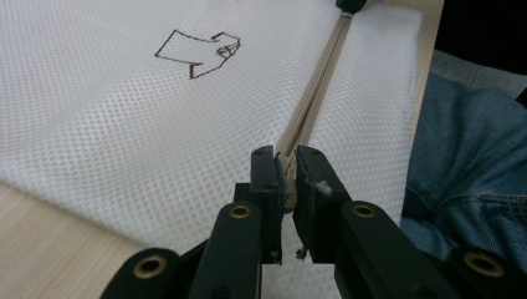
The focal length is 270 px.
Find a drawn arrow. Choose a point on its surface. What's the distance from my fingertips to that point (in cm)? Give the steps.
Where the fingertips would meet: pixel (286, 167), depth: about 11.4 cm
Drawn arrow: pixel (199, 52), depth: about 22.5 cm
Forward = object depth - fingertip depth = 22.5 - 11.4 = 11.1 cm
Right of the fingertips: about -6.3 cm
Down from the fingertips: about -8.8 cm
Straight-line distance = sqrt(forward^2 + right^2 + down^2) = sqrt(11.1^2 + (-6.3)^2 + (-8.8)^2) = 15.5 cm
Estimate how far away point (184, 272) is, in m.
0.062
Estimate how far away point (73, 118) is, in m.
0.177
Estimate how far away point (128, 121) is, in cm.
18.2
